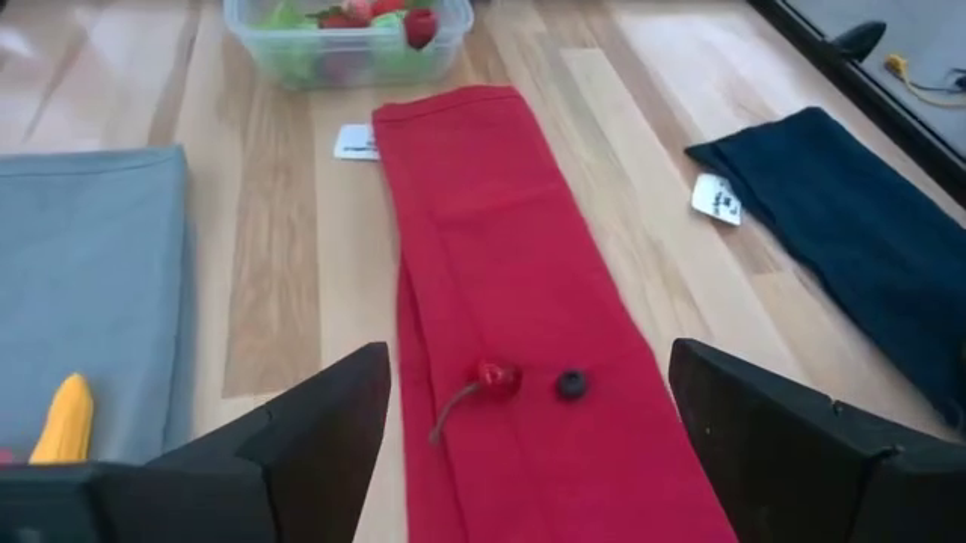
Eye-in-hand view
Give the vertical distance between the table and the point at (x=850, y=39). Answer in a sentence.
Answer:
Its height is 2.9 cm.
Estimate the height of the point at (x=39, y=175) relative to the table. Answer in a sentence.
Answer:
Its height is 1.5 cm.
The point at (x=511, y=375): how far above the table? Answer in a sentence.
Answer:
It's 2.1 cm up.
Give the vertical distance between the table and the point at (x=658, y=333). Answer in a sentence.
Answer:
Its height is 0.0 cm.
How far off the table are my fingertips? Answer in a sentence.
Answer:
The tips are 13.6 cm up.
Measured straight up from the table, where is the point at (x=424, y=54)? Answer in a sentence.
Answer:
It's 3.1 cm up.
